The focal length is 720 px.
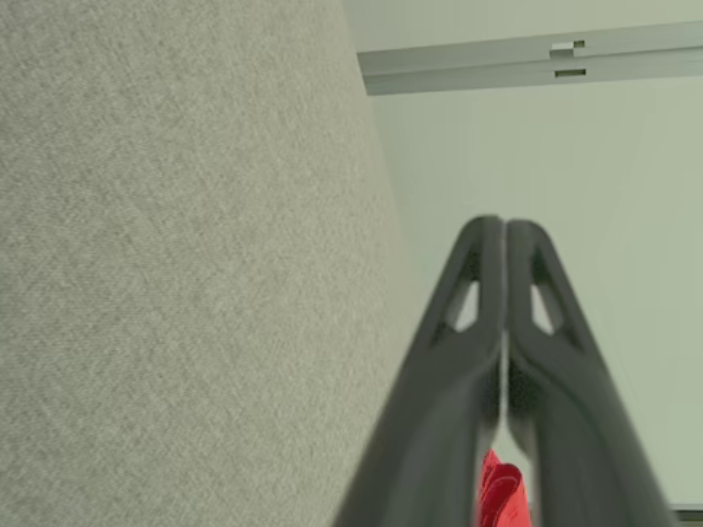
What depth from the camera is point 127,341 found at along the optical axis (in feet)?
0.658

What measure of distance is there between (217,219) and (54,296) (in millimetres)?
68

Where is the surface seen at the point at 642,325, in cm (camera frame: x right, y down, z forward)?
(40.8, 9.0, 96.3)

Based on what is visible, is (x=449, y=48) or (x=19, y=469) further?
(x=449, y=48)

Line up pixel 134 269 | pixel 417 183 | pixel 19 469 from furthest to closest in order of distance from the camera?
1. pixel 417 183
2. pixel 134 269
3. pixel 19 469

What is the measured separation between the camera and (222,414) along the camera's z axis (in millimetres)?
243

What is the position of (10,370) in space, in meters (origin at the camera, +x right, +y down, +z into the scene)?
(-0.072, 0.022, 0.168)

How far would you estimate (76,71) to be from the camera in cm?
18.1

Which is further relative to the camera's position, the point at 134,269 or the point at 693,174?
the point at 693,174

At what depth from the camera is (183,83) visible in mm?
220

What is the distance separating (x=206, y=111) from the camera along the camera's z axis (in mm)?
232

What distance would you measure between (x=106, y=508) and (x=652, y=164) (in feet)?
2.402

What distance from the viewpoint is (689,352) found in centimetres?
98.4

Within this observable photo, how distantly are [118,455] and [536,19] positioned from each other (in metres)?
0.616

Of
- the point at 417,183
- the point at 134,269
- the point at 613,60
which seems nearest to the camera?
the point at 134,269

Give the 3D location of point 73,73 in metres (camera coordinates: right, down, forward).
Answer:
(-0.066, -0.046, 0.180)

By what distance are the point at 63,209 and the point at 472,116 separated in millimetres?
661

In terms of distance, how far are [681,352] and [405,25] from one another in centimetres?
62.8

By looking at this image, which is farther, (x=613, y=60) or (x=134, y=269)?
(x=613, y=60)

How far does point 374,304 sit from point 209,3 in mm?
191

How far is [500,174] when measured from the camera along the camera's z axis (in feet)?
2.740

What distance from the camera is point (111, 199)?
19.4 cm

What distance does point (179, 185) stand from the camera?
22.0cm
